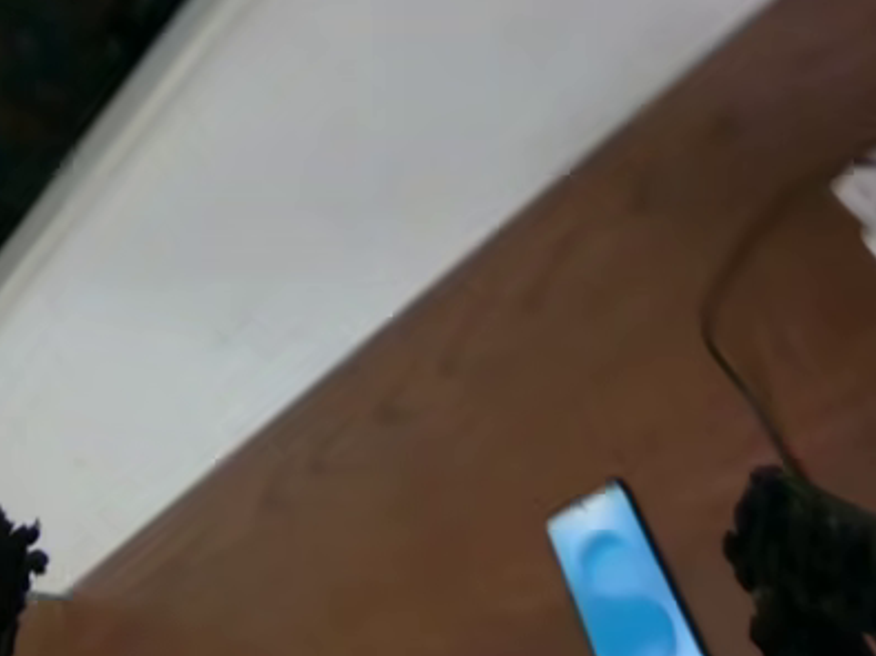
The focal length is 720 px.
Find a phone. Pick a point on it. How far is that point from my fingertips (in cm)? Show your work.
Where the fingertips would meet: at (348, 551), depth ≈ 9.5 cm
Phone: at (650, 652), depth ≈ 49.2 cm
Forward = object depth - fingertip depth = 49.2 - 9.5 = 39.7 cm
Right of the fingertips ≈ 20.7 cm
Down from the fingertips ≈ 21.7 cm
Distance = sqrt(forward^2 + right^2 + down^2) = sqrt(39.7^2 + 20.7^2 + 21.7^2) = 49.8 cm
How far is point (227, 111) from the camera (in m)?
0.602
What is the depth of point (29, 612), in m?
1.065
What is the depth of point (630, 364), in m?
0.592
